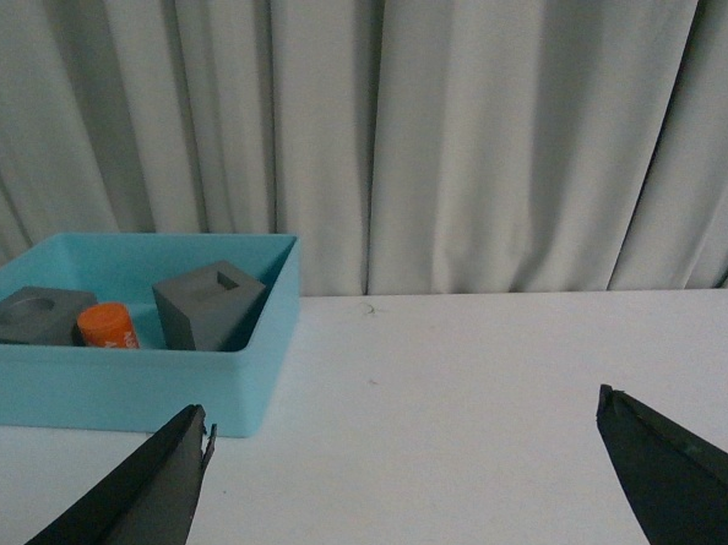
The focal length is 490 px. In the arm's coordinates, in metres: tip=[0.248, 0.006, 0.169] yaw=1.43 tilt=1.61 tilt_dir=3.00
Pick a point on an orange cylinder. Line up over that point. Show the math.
Orange cylinder: at (103, 323)
Going straight down, the gripper lands: below the image
Gap right in the image: about -0.241 m
Gap up in the image: about 0.317 m
Image right, in the arm's axes = (cos(yaw), sin(yaw)) = (cos(1.43), sin(1.43)) = (0.140, 0.990)
Image up, in the arm's axes = (-sin(yaw), cos(yaw)) = (-0.990, 0.140)
Move = gap right * image right + gap up * image up = -0.241 * (0.140, 0.990) + 0.317 * (-0.990, 0.140) = (-0.348, -0.194) m
Goal = tip + move = (0.248, 0.006) + (-0.348, -0.194) = (-0.100, -0.188) m
Distance to move = sqrt((-0.348)^2 + (-0.194)^2) = 0.398 m
Lined up to begin with (within 0.02 m)? 0.398 >= 0.02, so no
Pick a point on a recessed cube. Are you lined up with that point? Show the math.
Recessed cube: at (207, 305)
Going straight down, the gripper lands: below the image
Gap right in the image: about -0.149 m
Gap up in the image: about 0.347 m
Image right, in the arm's axes = (cos(yaw), sin(yaw)) = (cos(1.43), sin(1.43)) = (0.140, 0.990)
Image up, in the arm's axes = (-sin(yaw), cos(yaw)) = (-0.990, 0.140)
Move = gap right * image right + gap up * image up = -0.149 * (0.140, 0.990) + 0.347 * (-0.990, 0.140) = (-0.364, -0.099) m
Goal = tip + move = (0.248, 0.006) + (-0.364, -0.099) = (-0.116, -0.093) m
Distance to move = sqrt((-0.364)^2 + (-0.099)^2) = 0.377 m
Lined up (within 0.02 m)? 0.377 >= 0.02, so no
